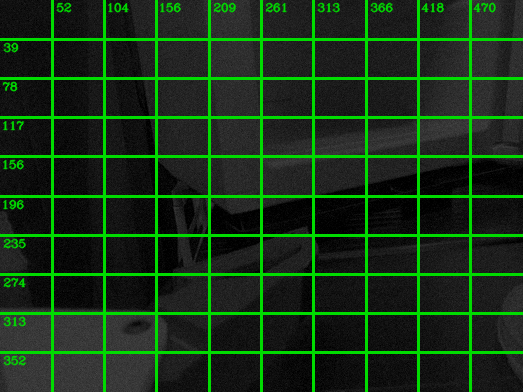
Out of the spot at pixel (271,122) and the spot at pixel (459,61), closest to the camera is the spot at pixel (459,61).
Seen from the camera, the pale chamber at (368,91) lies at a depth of 0.56 m.
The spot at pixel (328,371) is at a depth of 0.18 m.
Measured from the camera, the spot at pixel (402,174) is 0.36 m away.
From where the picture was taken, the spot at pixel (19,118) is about 0.60 m away.
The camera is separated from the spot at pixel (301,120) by 0.61 m.
